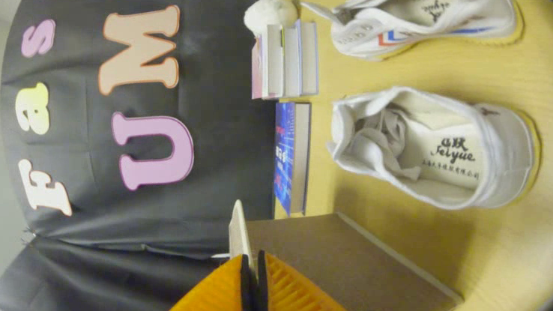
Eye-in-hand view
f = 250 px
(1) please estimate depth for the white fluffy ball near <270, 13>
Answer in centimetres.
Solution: About 45.5 cm.
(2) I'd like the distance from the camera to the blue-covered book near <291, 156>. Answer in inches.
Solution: About 20.0 in.
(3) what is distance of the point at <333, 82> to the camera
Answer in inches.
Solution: About 15.3 in.
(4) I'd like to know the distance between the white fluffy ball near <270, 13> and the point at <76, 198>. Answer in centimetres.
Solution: About 106.6 cm.
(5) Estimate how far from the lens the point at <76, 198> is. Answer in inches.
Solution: About 30.6 in.
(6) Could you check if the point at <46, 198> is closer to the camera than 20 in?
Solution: No.
